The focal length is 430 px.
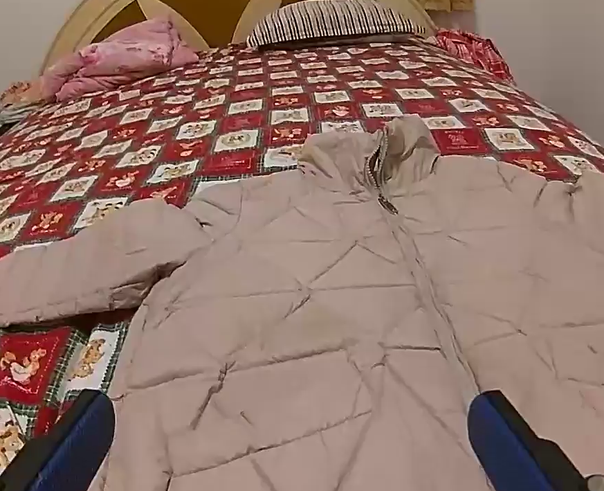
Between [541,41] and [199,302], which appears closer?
[199,302]

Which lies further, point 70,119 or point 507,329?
point 70,119

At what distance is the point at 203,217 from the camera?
0.475 metres

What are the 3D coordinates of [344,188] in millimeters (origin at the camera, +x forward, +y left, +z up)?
(520, -53, 70)

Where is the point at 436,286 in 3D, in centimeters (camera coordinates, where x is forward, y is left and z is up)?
(35.9, -11.8, -3.5)

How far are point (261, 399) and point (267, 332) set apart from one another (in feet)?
0.211

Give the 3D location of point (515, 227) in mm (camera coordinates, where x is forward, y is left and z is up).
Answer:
(416, -230, 21)

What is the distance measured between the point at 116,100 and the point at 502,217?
45.34 inches

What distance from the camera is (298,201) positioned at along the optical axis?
494 mm

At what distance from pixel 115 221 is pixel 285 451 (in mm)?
352

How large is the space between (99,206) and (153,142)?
0.785 ft

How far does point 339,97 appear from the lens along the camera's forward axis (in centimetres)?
87.3

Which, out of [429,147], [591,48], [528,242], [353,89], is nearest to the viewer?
[528,242]

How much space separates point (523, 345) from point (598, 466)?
0.116 metres

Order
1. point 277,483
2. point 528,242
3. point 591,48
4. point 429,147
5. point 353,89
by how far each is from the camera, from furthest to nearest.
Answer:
point 591,48 → point 353,89 → point 429,147 → point 528,242 → point 277,483

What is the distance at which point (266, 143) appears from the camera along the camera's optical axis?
2.306 ft

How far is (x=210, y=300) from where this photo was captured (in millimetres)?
352

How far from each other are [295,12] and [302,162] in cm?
107.4

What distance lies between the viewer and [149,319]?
1.123ft

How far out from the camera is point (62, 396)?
1.027 ft

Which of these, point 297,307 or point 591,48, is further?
point 591,48

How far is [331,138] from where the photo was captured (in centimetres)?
56.4

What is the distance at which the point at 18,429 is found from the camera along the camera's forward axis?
0.919 ft
